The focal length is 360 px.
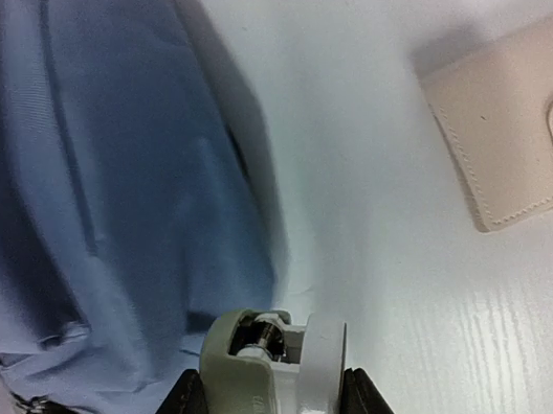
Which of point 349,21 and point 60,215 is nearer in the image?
point 60,215

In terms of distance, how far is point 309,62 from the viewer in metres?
0.188

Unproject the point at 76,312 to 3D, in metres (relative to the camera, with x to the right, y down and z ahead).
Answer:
(-0.084, 0.044, 0.132)

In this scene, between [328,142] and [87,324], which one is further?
[328,142]

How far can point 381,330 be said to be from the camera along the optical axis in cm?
18.2

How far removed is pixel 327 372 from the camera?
3.12 inches

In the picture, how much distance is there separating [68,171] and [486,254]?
0.185 meters

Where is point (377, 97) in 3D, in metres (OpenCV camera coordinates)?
(0.051, -0.055, 0.172)

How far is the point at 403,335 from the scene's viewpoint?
0.577 ft

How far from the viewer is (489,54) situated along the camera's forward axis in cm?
13.0

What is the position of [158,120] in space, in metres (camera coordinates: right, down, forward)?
(-0.053, -0.039, 0.153)

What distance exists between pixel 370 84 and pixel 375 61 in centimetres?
1.3

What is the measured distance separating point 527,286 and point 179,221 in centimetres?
16.5

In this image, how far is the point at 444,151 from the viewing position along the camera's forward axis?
0.158m

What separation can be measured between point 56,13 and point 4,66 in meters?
0.039

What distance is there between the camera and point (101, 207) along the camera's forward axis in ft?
0.405

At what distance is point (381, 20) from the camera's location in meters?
0.165

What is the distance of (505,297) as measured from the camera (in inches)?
5.81

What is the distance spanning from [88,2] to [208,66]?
0.299ft

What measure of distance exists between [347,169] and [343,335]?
4.43 inches

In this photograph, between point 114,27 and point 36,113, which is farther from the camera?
point 114,27
